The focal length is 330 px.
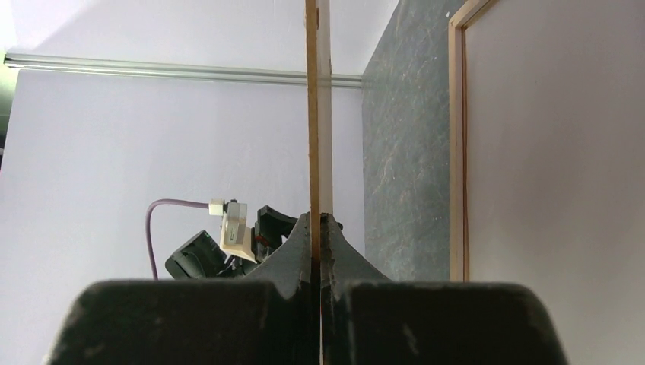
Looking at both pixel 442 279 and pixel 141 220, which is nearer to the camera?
pixel 442 279

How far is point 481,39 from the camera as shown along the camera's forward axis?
34.4 centimetres

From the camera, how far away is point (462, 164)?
1.185 ft

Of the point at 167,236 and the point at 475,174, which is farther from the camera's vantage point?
the point at 167,236

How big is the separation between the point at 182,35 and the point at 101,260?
0.597m

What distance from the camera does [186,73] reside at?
0.910 m

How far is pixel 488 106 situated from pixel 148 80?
894mm

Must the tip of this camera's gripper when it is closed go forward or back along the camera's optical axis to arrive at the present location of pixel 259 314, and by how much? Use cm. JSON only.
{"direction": "back", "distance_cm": 11.6}

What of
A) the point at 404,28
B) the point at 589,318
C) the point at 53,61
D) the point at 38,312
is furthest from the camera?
the point at 53,61

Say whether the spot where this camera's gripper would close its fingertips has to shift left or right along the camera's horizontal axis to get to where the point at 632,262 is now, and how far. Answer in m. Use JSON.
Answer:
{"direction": "right", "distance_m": 0.186}

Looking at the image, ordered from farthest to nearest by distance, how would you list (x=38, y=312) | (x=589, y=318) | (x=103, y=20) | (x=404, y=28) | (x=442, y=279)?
1. (x=38, y=312)
2. (x=103, y=20)
3. (x=404, y=28)
4. (x=442, y=279)
5. (x=589, y=318)

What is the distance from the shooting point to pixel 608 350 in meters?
0.205

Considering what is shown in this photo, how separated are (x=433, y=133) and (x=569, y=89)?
0.730 feet

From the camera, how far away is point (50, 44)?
0.835 metres

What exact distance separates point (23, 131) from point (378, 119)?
913 mm

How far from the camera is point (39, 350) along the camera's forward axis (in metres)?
0.785

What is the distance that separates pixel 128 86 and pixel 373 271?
1.024m

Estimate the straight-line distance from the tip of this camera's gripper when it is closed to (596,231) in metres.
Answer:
0.195

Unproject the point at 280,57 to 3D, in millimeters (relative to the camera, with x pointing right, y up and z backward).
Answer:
(-107, 334, -867)

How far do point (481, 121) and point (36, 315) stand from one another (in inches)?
41.13

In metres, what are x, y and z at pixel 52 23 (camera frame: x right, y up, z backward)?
(-0.618, 0.367, -0.750)

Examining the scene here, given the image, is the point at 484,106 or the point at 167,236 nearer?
the point at 484,106

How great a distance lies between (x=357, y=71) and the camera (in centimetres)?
92.0

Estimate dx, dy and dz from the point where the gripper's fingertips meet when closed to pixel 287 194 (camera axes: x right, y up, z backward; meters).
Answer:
(-0.089, -0.012, -0.758)

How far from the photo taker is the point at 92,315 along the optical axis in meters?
0.032

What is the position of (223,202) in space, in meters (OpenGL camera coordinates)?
(-0.127, -0.025, -0.428)

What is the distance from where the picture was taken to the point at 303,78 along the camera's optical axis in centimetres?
94.1
